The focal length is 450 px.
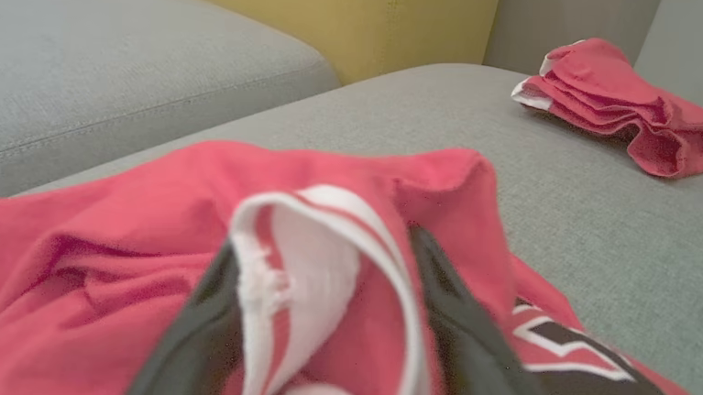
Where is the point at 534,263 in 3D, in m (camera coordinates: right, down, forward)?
(0.091, 0.033, 0.227)

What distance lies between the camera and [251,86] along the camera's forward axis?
1.770ft

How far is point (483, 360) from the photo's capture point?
72 millimetres

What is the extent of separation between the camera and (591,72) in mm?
354

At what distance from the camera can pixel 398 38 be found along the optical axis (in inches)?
25.73

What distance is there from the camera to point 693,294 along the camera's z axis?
225 mm

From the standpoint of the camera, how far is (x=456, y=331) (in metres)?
0.078

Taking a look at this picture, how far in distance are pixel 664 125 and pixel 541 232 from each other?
140mm

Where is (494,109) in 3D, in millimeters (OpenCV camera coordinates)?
(126, -78, 406)

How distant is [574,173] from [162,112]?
15.37 inches

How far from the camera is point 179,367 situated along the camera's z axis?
68mm

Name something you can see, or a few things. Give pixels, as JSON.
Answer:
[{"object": "jersey", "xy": [308, 286]}]

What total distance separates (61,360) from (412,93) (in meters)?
0.394

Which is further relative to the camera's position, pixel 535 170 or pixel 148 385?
pixel 535 170

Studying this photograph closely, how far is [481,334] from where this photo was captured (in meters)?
0.075

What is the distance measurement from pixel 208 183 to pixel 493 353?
0.081 meters

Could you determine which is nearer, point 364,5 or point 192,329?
point 192,329

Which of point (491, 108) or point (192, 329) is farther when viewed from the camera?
point (491, 108)
